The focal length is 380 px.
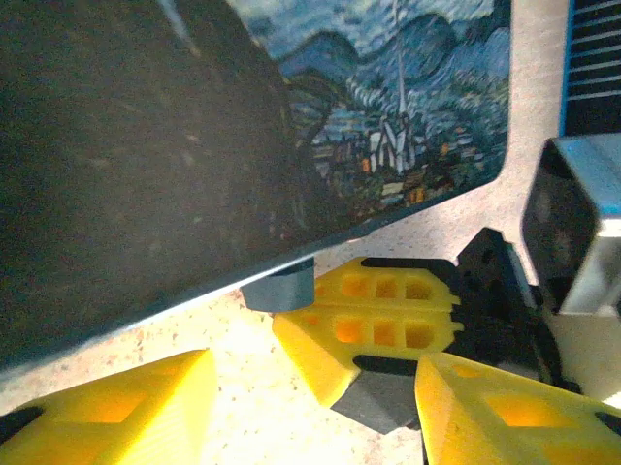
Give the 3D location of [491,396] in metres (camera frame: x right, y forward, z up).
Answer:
(0.033, 0.068, -0.030)

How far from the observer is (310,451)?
19.2 centimetres

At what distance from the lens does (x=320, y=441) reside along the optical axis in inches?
7.74

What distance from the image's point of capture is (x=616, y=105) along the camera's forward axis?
49.1 cm

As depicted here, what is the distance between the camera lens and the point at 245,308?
15.3 centimetres

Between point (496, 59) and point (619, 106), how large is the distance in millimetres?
531

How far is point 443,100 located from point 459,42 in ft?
0.05

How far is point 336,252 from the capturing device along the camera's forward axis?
7.43 inches

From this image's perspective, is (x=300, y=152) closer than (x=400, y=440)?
Yes

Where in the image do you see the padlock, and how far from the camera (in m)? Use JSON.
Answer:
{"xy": [279, 289], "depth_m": 0.126}

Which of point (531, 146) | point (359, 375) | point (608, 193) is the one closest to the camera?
point (608, 193)

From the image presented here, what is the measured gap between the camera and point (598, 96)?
1.652 feet

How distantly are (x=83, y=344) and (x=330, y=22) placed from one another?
2.40 inches

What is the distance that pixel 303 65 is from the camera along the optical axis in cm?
6.0

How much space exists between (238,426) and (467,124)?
0.470 ft

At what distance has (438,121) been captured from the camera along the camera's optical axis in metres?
0.09

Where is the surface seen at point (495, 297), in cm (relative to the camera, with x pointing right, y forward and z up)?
(7.1, 14.5, -2.5)

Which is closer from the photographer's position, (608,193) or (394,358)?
(608,193)
